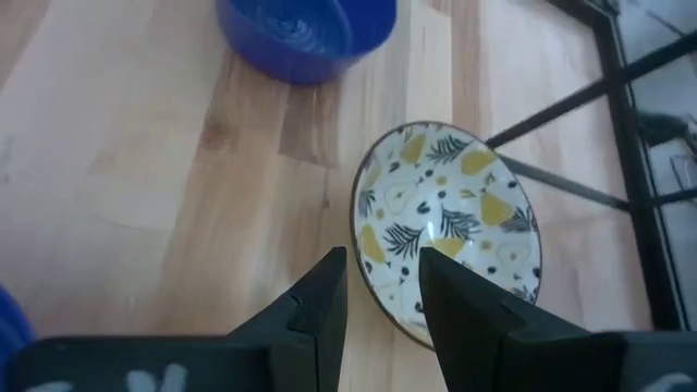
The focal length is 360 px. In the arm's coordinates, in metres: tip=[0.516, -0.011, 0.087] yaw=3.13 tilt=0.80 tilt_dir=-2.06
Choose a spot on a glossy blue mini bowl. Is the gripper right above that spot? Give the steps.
Glossy blue mini bowl: at (301, 38)
Spot straight below the gripper: (293, 285)
Gap right in the picture ≈ -0.004 m
Gap up in the picture ≈ 0.165 m
Picture right, in the arm's axes = (cos(yaw), sin(yaw)) = (cos(3.13), sin(3.13)) = (-1.000, 0.012)
Picture up, in the arm's axes = (-sin(yaw), cos(yaw)) = (-0.012, -1.000)
Move = gap right × picture right + gap up × picture up = -0.004 × (-1.000, 0.012) + 0.165 × (-0.012, -1.000) = (0.002, -0.165) m
New position = tip + move = (0.516, -0.011) + (0.002, -0.165) = (0.518, -0.176) m
Length of the move = √(0.002² + (-0.165)²) = 0.165 m
Lined up (within 0.02 m)? 0.165 ≥ 0.02, so no
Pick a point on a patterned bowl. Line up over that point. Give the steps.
Patterned bowl: at (439, 199)
Spot straight below the gripper: (293, 285)
Gap right in the picture ≈ 0.088 m
Gap up in the picture ≈ 0.055 m
Picture right, in the arm's axes = (cos(yaw), sin(yaw)) = (cos(3.13), sin(3.13)) = (-1.000, 0.012)
Picture up, in the arm's axes = (-sin(yaw), cos(yaw)) = (-0.012, -1.000)
Move = gap right × picture right + gap up × picture up = 0.088 × (-1.000, 0.012) + 0.055 × (-0.012, -1.000) = (-0.089, -0.054) m
New position = tip + move = (0.516, -0.011) + (-0.089, -0.054) = (0.427, -0.065) m
Length of the move = √((-0.089)² + (-0.054)²) = 0.104 m
Lined up already (within 0.02 m)? 0.104 ≥ 0.02, so no
